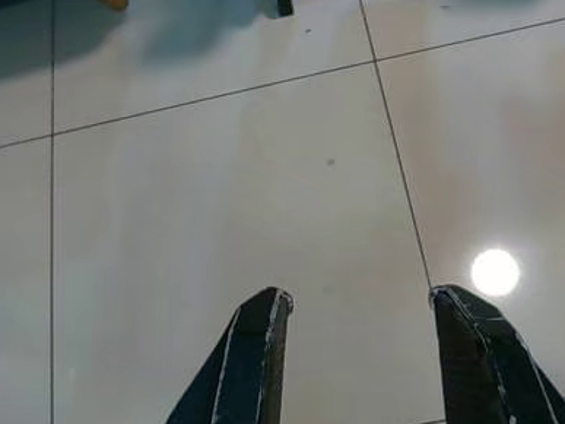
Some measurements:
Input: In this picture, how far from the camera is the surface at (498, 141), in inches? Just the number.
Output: 33.7
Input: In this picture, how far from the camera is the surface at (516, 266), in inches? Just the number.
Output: 31.3
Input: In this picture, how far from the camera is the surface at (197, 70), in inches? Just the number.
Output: 39.6
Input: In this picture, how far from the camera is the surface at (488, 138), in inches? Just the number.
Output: 33.9
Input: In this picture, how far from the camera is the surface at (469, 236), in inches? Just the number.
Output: 32.3
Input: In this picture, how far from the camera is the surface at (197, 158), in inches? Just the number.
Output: 37.2
